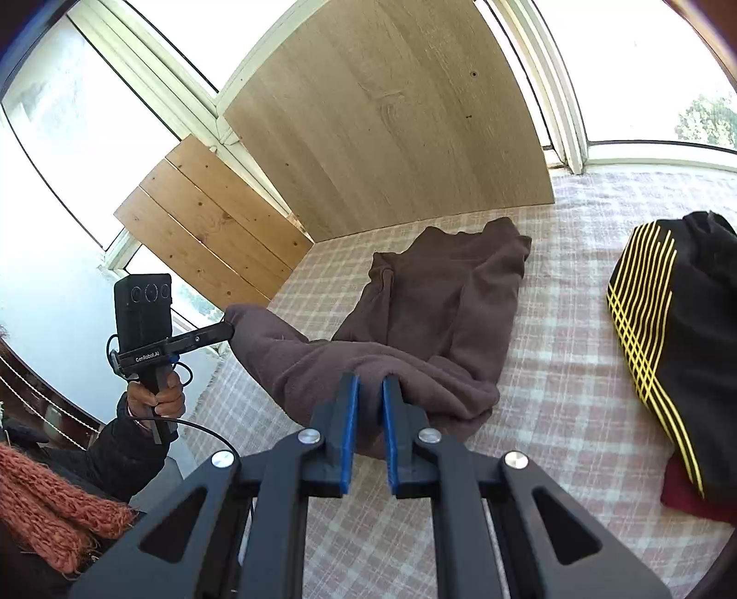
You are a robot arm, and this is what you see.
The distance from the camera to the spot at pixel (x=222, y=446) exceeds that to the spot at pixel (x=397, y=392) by 0.332 metres.
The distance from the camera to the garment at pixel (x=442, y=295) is 0.328 metres.
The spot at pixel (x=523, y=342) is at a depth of 0.265 metres.
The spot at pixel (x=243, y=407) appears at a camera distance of 0.474 metres.
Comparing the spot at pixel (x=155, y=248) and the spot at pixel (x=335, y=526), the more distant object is the spot at pixel (x=155, y=248).
